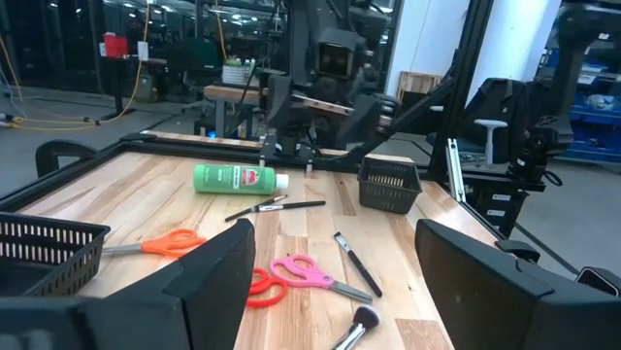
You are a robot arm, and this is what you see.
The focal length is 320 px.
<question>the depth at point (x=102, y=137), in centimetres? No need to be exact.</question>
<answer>293</answer>
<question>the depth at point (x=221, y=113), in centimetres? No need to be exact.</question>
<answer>192</answer>
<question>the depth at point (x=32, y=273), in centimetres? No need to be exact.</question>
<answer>32</answer>
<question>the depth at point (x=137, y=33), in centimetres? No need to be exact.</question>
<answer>346</answer>
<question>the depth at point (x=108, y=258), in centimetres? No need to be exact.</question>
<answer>36</answer>
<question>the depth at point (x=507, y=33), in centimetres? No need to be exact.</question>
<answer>307</answer>
